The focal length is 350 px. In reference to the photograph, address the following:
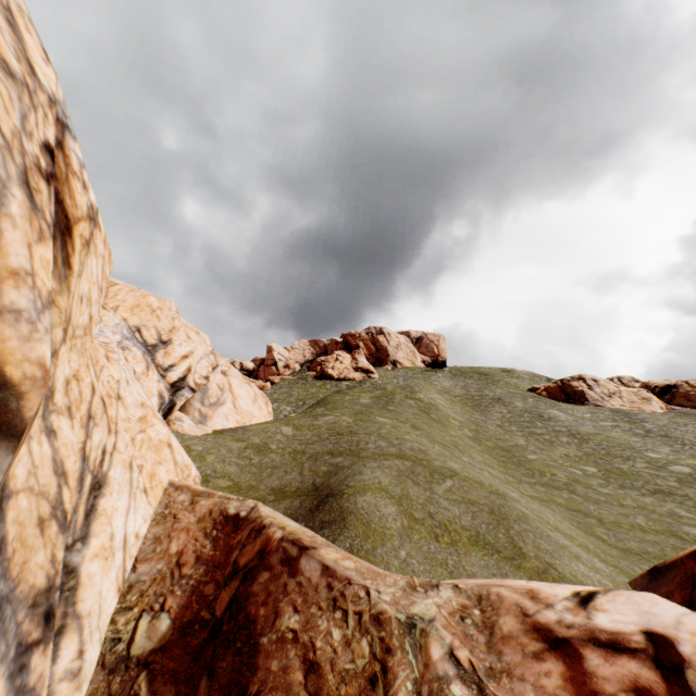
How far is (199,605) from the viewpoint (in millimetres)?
7211

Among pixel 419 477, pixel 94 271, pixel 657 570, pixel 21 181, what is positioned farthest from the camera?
pixel 419 477

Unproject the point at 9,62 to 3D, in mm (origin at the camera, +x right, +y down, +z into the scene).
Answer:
(-3850, -3244, 3955)

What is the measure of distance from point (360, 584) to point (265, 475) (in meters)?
9.11

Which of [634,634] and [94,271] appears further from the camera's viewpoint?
[94,271]

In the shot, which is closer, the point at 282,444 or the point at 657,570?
the point at 657,570

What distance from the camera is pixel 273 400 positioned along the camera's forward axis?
5412 cm

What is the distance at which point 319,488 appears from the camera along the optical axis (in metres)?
12.4

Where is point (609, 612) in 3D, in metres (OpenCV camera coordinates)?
(3.97, 4.02, 5.29)

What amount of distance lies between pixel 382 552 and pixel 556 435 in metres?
29.9

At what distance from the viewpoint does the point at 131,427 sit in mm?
9734

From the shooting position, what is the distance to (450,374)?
7106 cm

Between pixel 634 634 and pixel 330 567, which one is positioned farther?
pixel 330 567

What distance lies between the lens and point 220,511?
9.81 metres

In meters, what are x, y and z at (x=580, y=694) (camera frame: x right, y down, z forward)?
(2.90, 4.33, 4.35)

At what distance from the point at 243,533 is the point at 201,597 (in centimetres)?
151

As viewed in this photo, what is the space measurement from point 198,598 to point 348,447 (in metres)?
9.61

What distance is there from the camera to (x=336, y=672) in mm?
5113

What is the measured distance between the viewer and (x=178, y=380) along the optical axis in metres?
17.9

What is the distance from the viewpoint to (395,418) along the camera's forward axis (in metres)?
25.2

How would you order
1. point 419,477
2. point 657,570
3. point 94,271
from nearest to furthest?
1. point 94,271
2. point 657,570
3. point 419,477

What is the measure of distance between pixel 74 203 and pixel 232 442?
45.2 ft

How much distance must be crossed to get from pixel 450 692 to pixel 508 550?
18.2 feet
